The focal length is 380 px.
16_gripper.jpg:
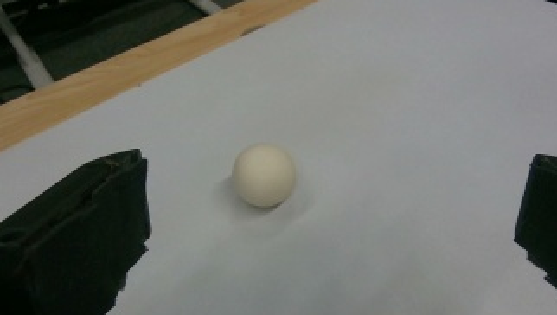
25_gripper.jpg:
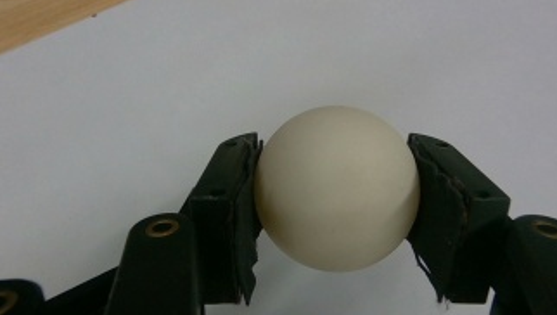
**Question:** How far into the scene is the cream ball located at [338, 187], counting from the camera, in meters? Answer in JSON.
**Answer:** {"estimate_m": 0.070}

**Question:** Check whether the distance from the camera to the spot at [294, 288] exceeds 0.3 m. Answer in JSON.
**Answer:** {"estimate": false}

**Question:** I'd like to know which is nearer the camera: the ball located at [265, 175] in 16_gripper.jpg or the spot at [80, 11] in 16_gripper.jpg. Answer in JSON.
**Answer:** {"estimate": "ball located at [265, 175] in 16_gripper.jpg"}

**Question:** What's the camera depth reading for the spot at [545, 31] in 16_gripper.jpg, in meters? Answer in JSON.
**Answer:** {"estimate_m": 0.361}

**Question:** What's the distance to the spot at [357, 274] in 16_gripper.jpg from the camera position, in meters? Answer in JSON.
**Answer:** {"estimate_m": 0.210}

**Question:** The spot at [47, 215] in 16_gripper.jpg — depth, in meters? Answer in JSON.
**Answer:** {"estimate_m": 0.064}

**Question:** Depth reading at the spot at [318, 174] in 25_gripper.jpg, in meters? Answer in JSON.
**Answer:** {"estimate_m": 0.070}

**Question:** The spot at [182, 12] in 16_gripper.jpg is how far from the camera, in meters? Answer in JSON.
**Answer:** {"estimate_m": 1.717}

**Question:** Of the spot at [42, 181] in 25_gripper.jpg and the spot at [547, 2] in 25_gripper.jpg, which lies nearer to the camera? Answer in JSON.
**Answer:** {"estimate": "spot at [42, 181] in 25_gripper.jpg"}

